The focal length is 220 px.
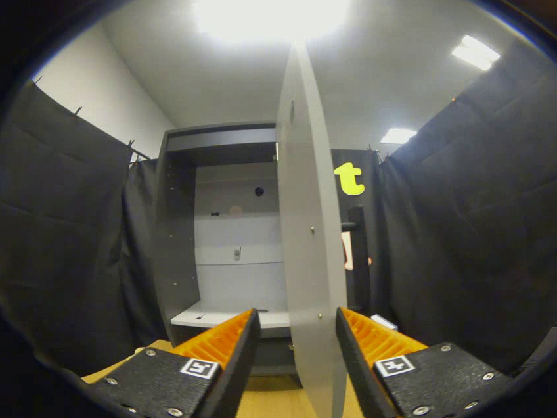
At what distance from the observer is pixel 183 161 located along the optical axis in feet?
2.33

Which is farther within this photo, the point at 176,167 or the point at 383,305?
the point at 383,305

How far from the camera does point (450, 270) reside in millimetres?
716

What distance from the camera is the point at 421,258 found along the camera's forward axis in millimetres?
925

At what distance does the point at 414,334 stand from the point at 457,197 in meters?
0.86

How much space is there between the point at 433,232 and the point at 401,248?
26.2 centimetres

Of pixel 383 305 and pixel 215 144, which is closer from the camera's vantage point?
pixel 215 144

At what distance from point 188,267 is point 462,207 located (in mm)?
1133

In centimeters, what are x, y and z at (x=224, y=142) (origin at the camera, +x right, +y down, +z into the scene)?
(-16.6, -22.9, 60.6)

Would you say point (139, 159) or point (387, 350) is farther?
point (139, 159)

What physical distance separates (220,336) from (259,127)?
2.116 feet

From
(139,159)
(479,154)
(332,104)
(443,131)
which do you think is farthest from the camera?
(332,104)

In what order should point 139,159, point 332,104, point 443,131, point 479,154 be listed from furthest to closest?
point 332,104 > point 139,159 > point 443,131 > point 479,154

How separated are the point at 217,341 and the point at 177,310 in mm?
553

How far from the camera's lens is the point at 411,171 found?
3.596 ft

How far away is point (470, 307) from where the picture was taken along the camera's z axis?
530 millimetres

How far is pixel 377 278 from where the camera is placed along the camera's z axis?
110.6 cm

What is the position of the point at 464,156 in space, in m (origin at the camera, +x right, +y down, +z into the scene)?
(0.805, -0.288, 0.655)

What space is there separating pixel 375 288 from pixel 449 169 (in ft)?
2.80

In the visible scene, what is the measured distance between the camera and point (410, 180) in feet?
3.62

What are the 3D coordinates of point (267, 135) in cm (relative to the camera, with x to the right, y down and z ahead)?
(-3.9, -25.8, 62.1)

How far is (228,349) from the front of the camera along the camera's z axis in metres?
0.08

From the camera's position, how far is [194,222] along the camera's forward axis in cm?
79.5
